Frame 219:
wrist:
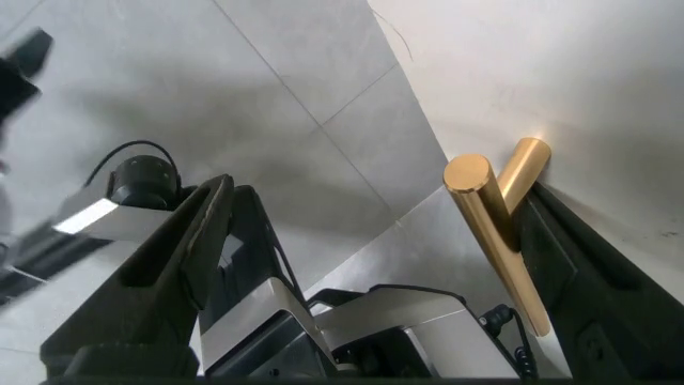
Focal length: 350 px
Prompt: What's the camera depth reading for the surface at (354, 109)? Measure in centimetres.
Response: 65.3

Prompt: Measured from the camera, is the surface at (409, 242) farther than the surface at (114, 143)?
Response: Yep

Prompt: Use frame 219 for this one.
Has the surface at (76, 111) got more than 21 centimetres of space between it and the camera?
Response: Yep

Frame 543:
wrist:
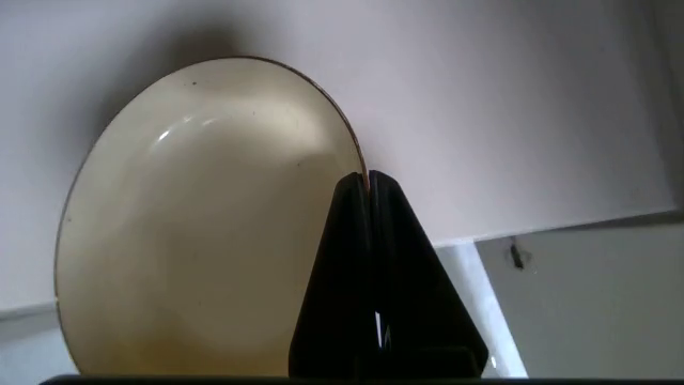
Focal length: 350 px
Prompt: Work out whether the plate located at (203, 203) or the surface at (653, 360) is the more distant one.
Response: surface at (653, 360)

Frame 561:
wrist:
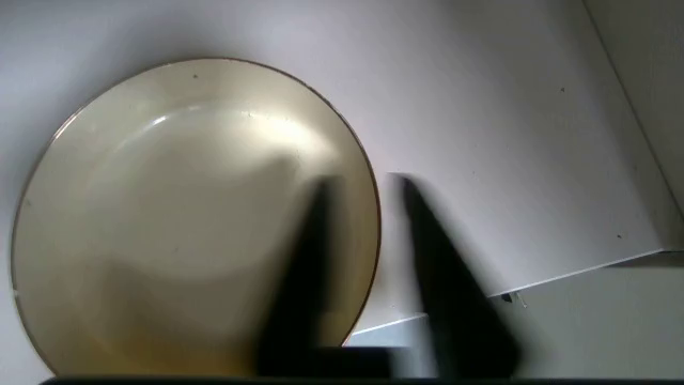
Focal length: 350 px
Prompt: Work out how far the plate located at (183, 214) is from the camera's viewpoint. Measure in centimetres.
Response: 16.8

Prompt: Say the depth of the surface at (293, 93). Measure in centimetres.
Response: 16.2

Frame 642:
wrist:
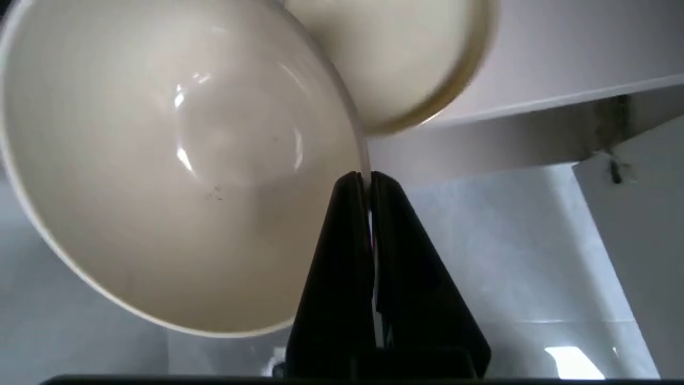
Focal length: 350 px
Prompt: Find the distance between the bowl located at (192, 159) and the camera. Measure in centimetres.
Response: 19.4

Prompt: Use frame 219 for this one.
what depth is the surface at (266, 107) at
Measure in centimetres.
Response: 59.6

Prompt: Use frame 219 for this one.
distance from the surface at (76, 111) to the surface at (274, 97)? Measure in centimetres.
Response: 28.8

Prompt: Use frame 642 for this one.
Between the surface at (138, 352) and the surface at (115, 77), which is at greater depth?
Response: surface at (138, 352)

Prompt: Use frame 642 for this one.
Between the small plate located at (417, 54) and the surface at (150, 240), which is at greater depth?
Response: small plate located at (417, 54)

